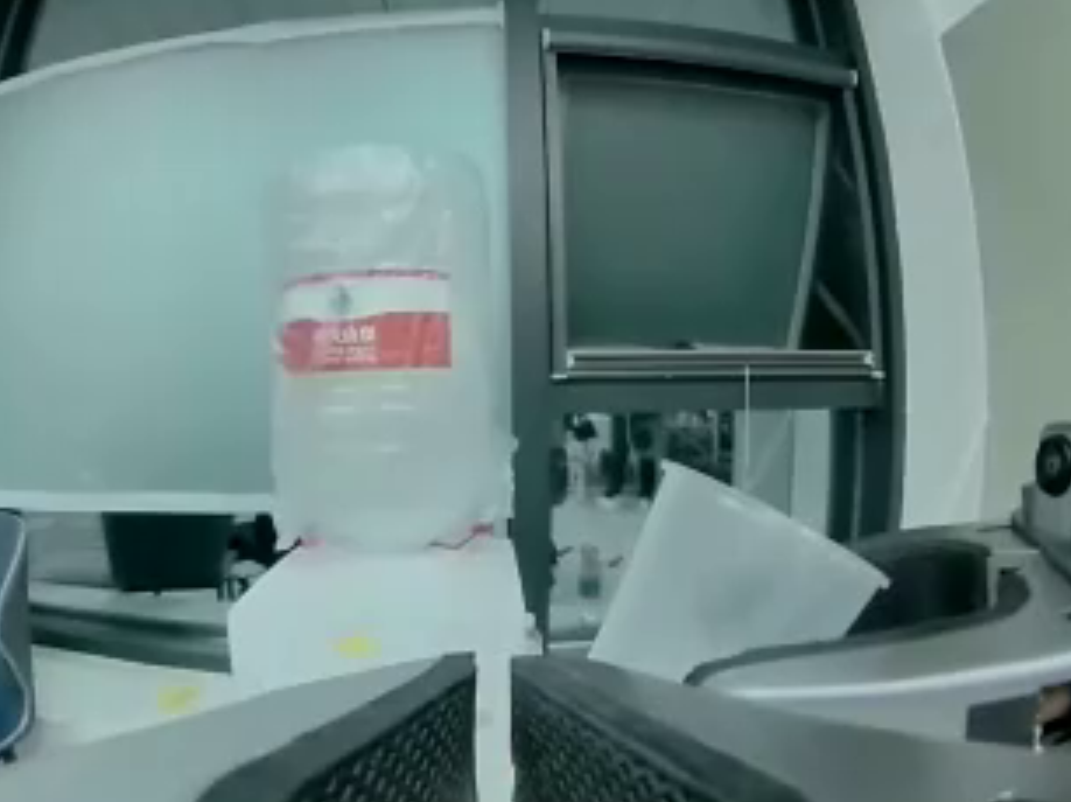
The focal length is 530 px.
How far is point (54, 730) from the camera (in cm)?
81.8
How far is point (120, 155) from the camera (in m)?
1.17
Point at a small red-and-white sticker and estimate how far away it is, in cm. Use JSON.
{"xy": [358, 323], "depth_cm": 50.8}
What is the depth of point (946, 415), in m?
0.97
